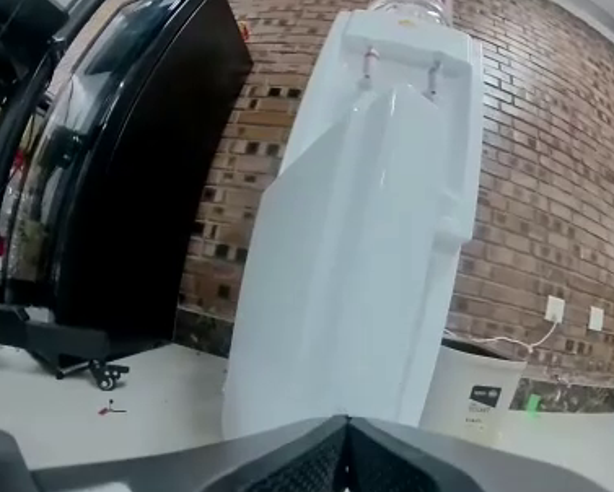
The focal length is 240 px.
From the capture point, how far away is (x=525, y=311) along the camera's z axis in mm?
591

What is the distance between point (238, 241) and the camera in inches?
30.27

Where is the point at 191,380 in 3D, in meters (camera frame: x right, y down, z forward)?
(-0.282, 0.298, 0.504)

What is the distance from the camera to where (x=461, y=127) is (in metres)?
0.343

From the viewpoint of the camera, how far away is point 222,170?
823 mm

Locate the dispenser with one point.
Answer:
(373, 165)

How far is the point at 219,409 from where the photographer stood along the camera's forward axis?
399mm

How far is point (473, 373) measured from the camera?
29.7cm

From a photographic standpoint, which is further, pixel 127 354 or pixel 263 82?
pixel 263 82

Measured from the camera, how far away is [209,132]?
29.50 inches

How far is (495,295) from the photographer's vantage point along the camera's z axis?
621mm

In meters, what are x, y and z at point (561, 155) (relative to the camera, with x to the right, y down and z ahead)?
(0.943, -0.416, 0.659)

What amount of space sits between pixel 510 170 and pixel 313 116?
742mm

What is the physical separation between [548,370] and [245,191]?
3.944ft

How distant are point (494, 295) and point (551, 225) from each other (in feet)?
1.176

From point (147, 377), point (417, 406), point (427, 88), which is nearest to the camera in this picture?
point (417, 406)

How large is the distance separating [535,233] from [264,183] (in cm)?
90.8

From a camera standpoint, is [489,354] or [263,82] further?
[263,82]
